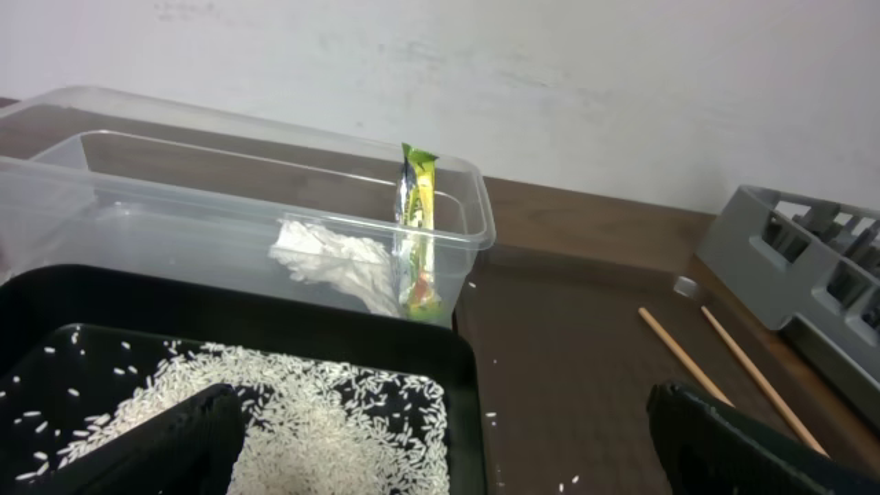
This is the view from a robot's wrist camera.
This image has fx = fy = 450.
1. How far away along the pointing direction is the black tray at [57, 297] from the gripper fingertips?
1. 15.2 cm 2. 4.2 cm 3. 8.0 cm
1
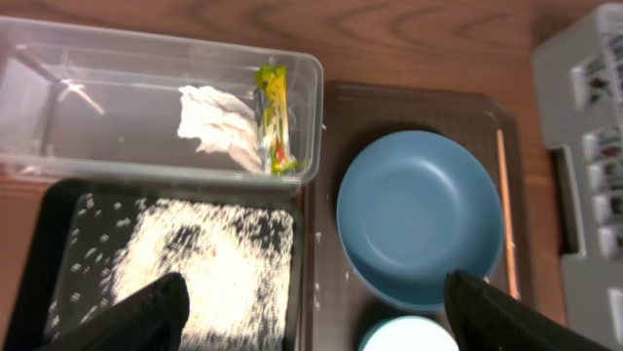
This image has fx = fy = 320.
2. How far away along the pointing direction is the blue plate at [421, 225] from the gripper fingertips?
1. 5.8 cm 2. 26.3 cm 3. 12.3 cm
2
